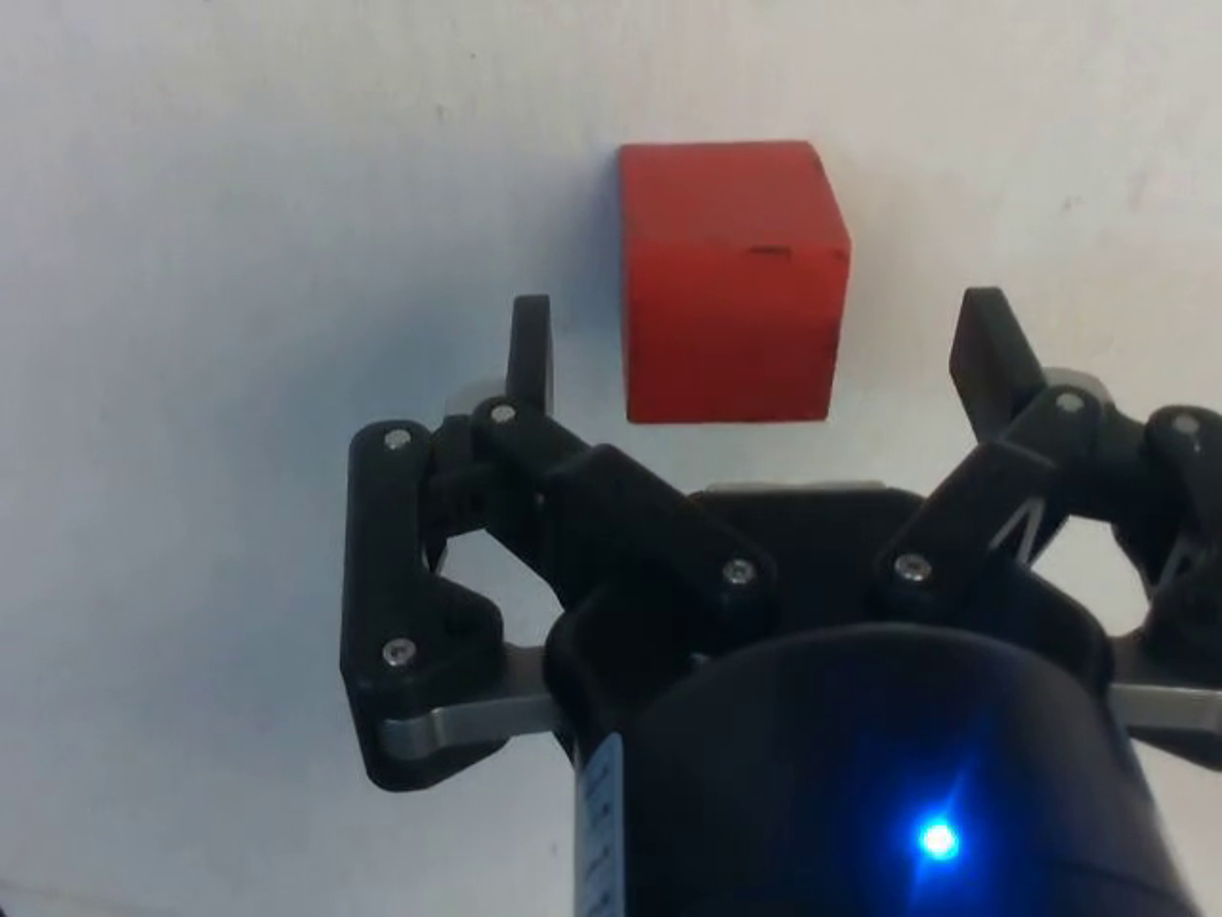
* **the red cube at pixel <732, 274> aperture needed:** 0.049 m.
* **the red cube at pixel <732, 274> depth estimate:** 0.251 m.
